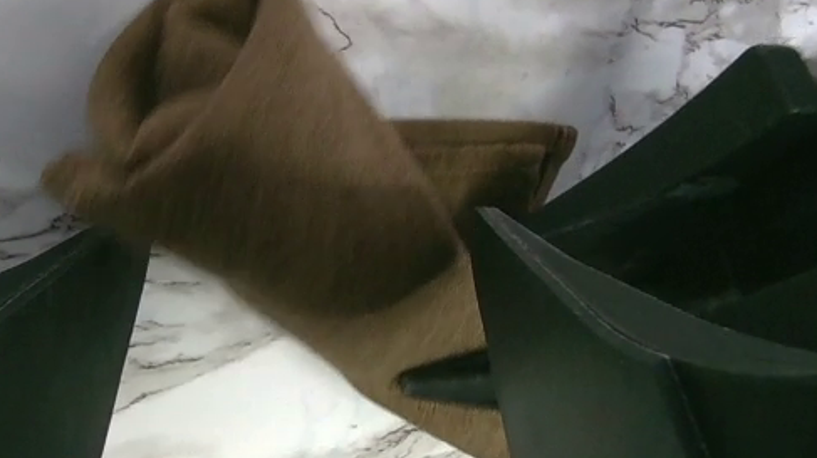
From the end effector fingertips to the napkin roll at [274, 192] it is 1.8 cm.
